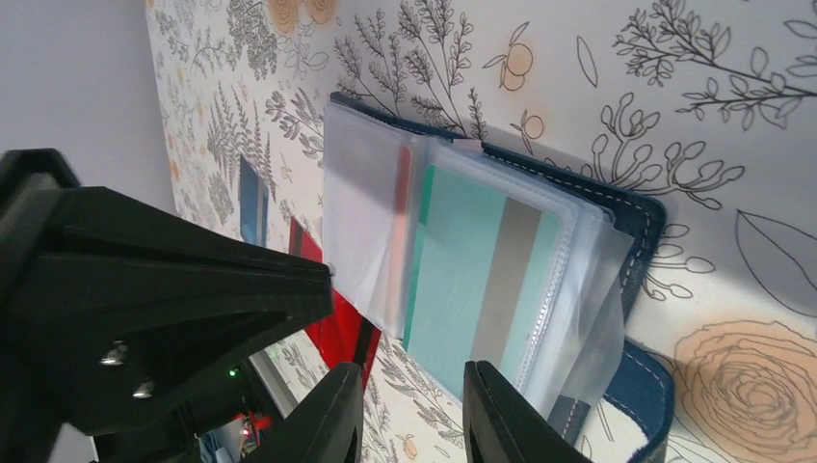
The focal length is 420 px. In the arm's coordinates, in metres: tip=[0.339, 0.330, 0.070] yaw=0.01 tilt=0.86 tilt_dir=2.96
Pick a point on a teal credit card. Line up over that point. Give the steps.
Teal credit card: at (486, 246)
Going straight down, the gripper lands at: (538, 316)
Error right in the image: about -0.021 m
Error up in the image: about 0.018 m
Image right, in the arm's axes = (cos(yaw), sin(yaw)) = (cos(0.01), sin(0.01)) = (1.000, 0.010)
Image up, in the arm's axes = (-sin(yaw), cos(yaw)) = (-0.010, 1.000)
Move = error right * image right + error up * image up = -0.021 * (1.000, 0.010) + 0.018 * (-0.010, 1.000) = (-0.021, 0.018) m
New position = tip + move = (0.339, 0.330) + (-0.021, 0.018) = (0.318, 0.348) m
Length of the move = sqrt((-0.021)^2 + 0.018^2) = 0.028 m
Lined up before moving (within 0.02 m)? 0.028 >= 0.02, so no
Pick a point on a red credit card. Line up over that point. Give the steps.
Red credit card: at (344, 337)
Going straight down, the gripper lands at: (538, 316)
Error right in the image: about -0.144 m
Error up in the image: about -0.076 m
Image right, in the arm's axes = (cos(yaw), sin(yaw)) = (cos(0.01), sin(0.01)) = (1.000, 0.010)
Image up, in the arm's axes = (-sin(yaw), cos(yaw)) = (-0.010, 1.000)
Move = error right * image right + error up * image up = -0.144 * (1.000, 0.010) + (-0.076) * (-0.010, 1.000) = (-0.143, -0.077) m
New position = tip + move = (0.339, 0.330) + (-0.143, -0.077) = (0.196, 0.253) m
Length of the move = sqrt((-0.143)^2 + (-0.077)^2) = 0.162 m
Lined up before moving (within 0.02 m)? 0.162 >= 0.02, so no
